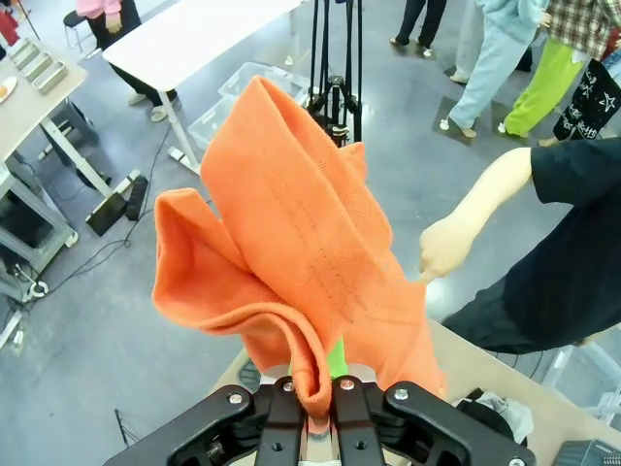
Input: How far is point x=532, y=93 from where the picture was taken in meters?
Output: Around 1.82 meters.
Input: Is point x=562, y=108 less than 5 meters out from the lens? (yes/no)
Output: Yes.
Input: Looking at this photo, would you say point x=165, y=122 is nearer to the camera than point x=57, y=358? (yes/no)
Output: No.
Input: depth of point x=419, y=96
Report lengths in meters.
Output: Around 2.30 meters.
Input: distance from camera to point x=501, y=107 in meters?
Output: Around 2.27 meters.
Input: distance from point x=501, y=107 to point x=165, y=122 in meters?
Output: Around 2.48 meters.
